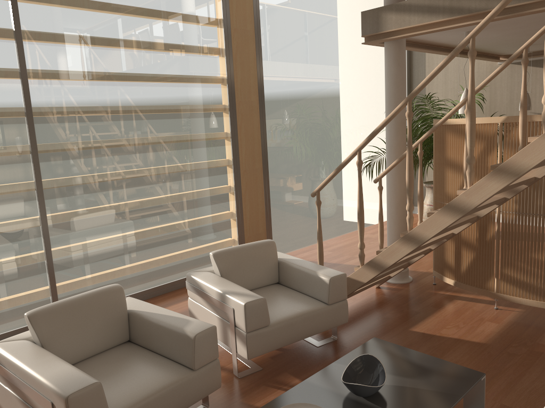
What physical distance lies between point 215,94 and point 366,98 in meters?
2.91

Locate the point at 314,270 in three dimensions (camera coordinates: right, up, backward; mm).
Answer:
(314, -502, -3549)

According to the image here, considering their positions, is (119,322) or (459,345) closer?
(119,322)

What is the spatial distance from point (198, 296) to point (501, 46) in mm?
4885

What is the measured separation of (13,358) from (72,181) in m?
2.06

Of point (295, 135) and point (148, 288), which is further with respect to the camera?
point (295, 135)

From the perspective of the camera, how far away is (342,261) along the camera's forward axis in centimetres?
572

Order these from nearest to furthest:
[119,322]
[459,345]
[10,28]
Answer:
[119,322]
[459,345]
[10,28]

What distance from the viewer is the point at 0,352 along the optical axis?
2.50 metres

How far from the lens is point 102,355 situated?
2770 mm

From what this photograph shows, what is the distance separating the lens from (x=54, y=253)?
13.5 ft

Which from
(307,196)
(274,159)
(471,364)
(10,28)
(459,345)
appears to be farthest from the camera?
(307,196)

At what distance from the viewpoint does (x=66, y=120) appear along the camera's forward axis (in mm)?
4087

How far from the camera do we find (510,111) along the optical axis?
695 centimetres

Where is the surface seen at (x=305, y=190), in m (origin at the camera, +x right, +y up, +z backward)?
(0.44, 0.18, -6.37)

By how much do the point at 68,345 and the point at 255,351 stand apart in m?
1.13

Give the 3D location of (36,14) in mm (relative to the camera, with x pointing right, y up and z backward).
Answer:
(-1925, 1548, -3850)

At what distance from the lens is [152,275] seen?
4805mm

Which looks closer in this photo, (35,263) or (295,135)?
(35,263)

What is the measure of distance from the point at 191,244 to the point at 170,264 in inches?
12.9

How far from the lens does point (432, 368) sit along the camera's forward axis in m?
2.61

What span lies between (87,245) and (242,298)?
1.96 meters

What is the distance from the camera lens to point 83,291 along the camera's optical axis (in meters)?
4.31
